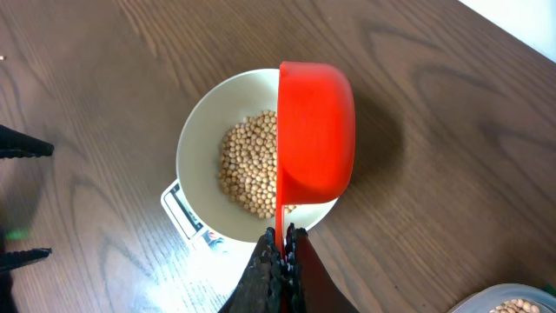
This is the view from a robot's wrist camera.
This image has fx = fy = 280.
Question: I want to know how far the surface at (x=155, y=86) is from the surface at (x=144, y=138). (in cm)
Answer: That's roughly 8.3 cm.

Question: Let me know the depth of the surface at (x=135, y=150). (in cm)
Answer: The camera is 41.7 cm from the surface at (x=135, y=150).

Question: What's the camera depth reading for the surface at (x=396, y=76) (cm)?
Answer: 35.4 cm.

